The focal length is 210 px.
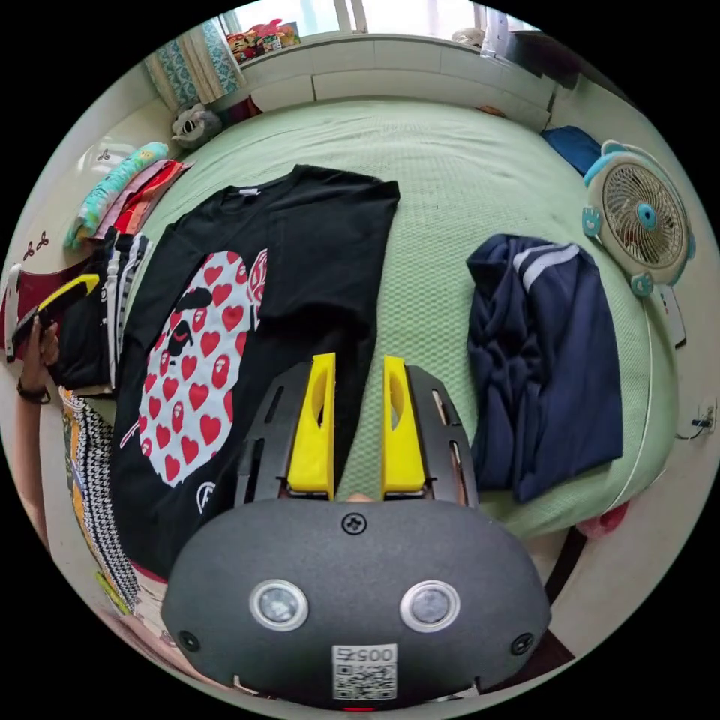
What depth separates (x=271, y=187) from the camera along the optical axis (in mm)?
283

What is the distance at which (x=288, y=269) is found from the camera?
232 mm

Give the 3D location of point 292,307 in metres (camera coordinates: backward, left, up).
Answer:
(-0.215, 0.075, 0.064)

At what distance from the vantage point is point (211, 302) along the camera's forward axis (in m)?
0.247

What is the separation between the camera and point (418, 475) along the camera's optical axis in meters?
0.063

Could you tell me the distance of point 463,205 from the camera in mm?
231

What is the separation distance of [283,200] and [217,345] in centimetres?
25.7

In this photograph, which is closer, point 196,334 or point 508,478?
point 508,478

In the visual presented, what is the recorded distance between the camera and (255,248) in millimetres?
252

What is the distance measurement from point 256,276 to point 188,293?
0.459ft

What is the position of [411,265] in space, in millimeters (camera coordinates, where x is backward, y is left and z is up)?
(-215, -56, 113)

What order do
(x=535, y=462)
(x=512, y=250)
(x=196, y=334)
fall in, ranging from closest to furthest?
1. (x=535, y=462)
2. (x=512, y=250)
3. (x=196, y=334)

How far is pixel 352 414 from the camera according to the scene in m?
0.187

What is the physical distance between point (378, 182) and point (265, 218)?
184mm

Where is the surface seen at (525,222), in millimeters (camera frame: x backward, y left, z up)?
(-220, -255, 223)

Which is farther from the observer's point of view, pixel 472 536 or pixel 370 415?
pixel 370 415

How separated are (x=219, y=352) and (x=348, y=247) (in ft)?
0.676

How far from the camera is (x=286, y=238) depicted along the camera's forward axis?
9.58 inches

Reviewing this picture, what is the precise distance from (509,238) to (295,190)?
1.113ft

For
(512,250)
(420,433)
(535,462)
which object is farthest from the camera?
(512,250)

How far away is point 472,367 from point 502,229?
0.217 meters

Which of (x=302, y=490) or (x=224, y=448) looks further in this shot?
(x=224, y=448)

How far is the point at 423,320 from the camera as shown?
20.3 centimetres
